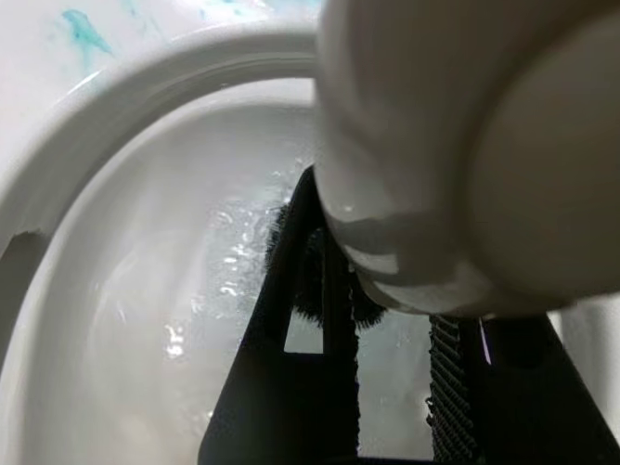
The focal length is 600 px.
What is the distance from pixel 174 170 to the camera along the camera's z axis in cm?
33.5

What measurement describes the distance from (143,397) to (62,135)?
19.2 cm

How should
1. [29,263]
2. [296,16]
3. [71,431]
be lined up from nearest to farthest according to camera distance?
[296,16] < [29,263] < [71,431]

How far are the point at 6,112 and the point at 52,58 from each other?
0.030 meters

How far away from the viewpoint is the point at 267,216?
0.400m

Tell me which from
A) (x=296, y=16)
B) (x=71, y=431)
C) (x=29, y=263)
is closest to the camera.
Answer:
(x=296, y=16)

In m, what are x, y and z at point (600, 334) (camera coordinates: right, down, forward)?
(0.120, 0.042, 0.245)

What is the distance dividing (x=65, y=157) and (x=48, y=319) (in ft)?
0.326

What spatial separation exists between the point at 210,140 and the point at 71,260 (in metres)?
0.098

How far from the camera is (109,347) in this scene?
1.210 feet

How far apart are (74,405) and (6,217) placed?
0.455 feet

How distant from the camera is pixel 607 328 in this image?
24.2cm

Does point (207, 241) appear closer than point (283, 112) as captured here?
No

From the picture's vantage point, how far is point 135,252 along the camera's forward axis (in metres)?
0.359

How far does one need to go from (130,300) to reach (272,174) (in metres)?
0.116

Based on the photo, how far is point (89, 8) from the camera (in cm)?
25.2

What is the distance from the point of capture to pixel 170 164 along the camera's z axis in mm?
330

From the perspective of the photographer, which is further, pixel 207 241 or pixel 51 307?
pixel 207 241

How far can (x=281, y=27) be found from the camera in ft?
0.816

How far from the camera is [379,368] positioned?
15.56 inches

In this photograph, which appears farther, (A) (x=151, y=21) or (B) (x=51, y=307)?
(B) (x=51, y=307)

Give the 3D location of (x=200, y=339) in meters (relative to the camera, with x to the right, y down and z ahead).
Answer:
(-0.071, 0.070, 0.399)

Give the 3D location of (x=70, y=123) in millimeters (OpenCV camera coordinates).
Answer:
(-104, -47, 260)
